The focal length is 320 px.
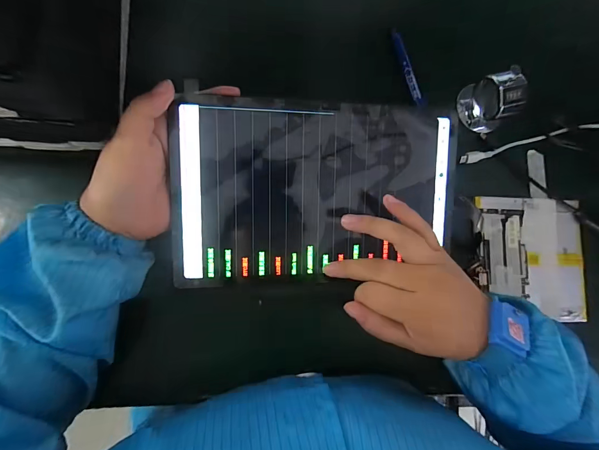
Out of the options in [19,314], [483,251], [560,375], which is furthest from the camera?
[483,251]

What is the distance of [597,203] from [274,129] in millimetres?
398

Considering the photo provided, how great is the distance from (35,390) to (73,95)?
19.5 cm

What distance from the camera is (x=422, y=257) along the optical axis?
9.10 inches

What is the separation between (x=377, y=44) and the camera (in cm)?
99.0

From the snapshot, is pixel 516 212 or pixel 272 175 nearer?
pixel 272 175

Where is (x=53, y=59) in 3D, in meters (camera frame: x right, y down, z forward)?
(-0.137, -0.093, 0.184)

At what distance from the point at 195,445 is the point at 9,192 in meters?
0.277

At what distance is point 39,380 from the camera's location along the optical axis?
0.754 feet

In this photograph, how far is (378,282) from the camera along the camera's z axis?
9.28 inches

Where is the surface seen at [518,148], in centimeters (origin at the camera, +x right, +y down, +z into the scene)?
(24.3, -8.5, 34.6)

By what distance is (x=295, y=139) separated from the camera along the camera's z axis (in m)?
0.262

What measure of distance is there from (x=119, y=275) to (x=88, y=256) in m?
0.023

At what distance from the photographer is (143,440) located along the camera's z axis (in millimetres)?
221

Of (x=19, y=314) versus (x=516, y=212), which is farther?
(x=516, y=212)

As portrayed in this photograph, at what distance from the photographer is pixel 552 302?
1.096 ft

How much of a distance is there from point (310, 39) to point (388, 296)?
1.029 metres

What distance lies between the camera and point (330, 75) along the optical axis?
1.068 metres

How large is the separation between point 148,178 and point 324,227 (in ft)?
0.463

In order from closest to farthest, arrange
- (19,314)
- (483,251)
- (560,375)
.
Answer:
(19,314) < (560,375) < (483,251)

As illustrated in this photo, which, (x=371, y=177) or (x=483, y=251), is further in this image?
(x=483, y=251)

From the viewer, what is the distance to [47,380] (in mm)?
233

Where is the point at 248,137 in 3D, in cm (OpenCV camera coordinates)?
(-4.0, -7.0, 25.7)
